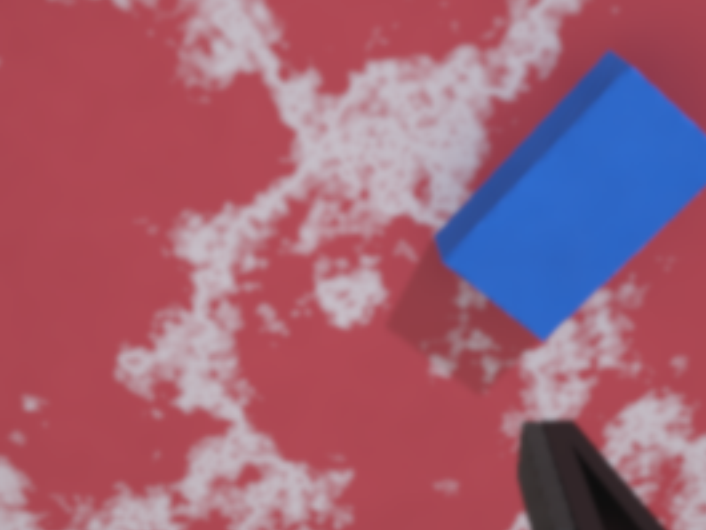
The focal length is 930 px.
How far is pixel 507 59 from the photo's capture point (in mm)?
273

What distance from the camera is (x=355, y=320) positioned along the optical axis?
30.7cm

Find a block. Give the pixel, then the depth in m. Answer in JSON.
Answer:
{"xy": [579, 198], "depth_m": 0.267}

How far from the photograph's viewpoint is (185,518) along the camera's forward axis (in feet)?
1.107

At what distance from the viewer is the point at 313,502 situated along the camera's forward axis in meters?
0.336

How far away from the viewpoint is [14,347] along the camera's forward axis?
1.006ft
